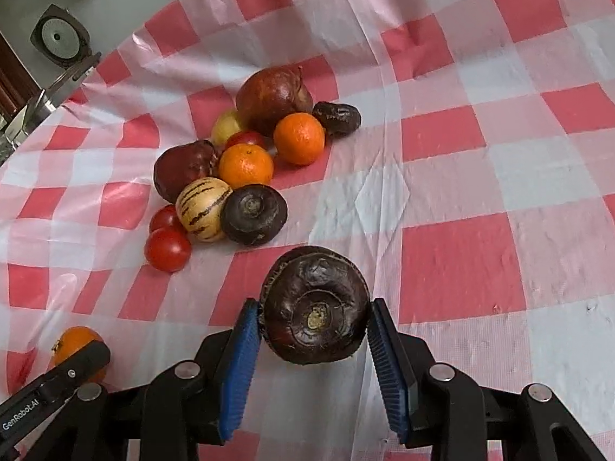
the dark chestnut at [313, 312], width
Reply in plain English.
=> Approximately 0.037 meters.
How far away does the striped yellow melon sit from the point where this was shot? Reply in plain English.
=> 0.212 meters, roughly.
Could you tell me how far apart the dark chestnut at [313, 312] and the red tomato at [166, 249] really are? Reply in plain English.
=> About 0.155 meters.
